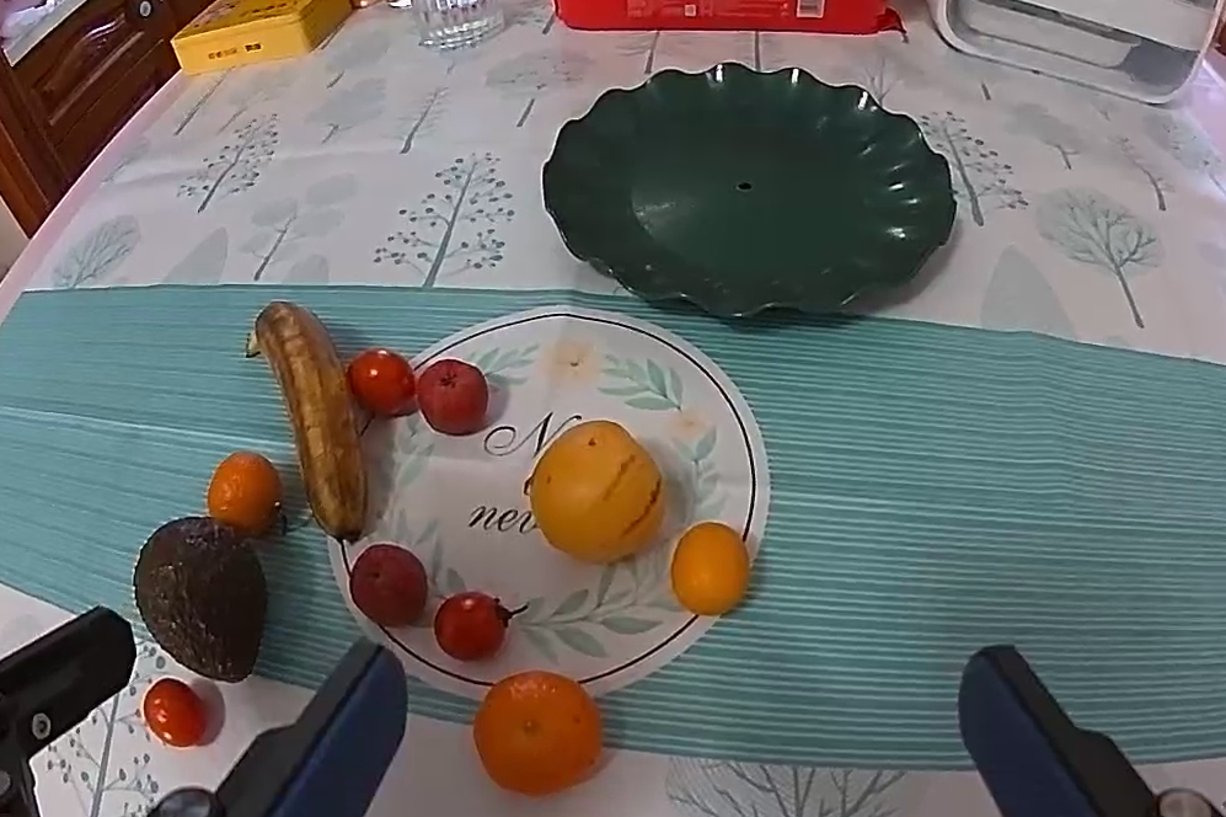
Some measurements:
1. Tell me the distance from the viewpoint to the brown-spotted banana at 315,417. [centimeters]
30.7
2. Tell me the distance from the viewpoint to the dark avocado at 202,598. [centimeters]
24.8
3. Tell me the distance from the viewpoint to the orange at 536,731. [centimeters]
24.0
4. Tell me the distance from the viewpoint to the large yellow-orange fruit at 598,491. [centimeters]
27.5
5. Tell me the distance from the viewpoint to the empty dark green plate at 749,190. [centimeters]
43.5
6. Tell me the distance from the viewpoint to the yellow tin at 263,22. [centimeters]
56.3
